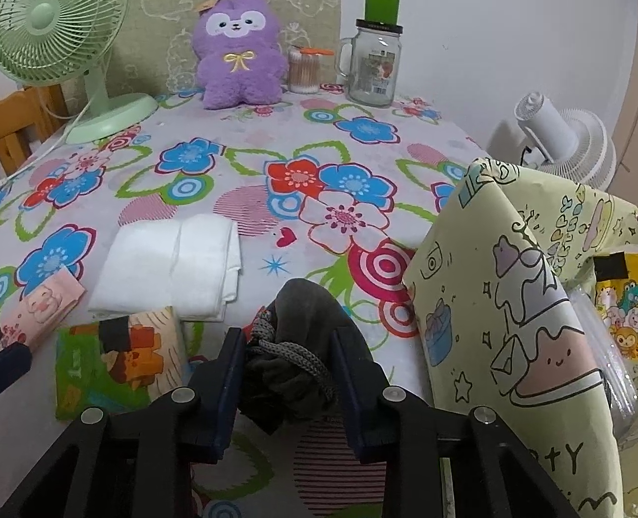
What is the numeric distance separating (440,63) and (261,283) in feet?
2.027

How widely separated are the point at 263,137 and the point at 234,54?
0.531 ft

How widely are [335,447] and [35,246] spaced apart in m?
0.283

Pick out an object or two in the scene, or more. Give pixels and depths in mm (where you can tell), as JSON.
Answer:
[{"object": "yellow tissue pack", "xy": [627, 296]}, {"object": "pale green cartoon-print fabric bag", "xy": [537, 317], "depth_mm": 72}, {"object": "grey cord", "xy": [302, 352]}]

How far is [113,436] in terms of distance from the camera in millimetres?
56

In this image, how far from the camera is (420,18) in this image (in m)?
0.439

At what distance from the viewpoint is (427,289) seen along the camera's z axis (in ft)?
0.492

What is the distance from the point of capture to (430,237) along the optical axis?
5.83 inches

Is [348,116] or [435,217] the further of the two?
[348,116]

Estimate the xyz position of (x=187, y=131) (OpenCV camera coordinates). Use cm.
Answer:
(-16.3, -16.3, 33.6)

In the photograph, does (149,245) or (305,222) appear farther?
(305,222)

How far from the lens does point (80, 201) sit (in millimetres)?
231

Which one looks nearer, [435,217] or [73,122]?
[435,217]

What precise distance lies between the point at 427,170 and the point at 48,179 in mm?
449

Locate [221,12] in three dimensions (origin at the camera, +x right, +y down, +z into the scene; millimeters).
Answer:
(-137, -382, 339)

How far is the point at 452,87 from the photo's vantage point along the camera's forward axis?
1.832ft

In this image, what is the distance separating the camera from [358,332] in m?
0.123

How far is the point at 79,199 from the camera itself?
9.16 inches
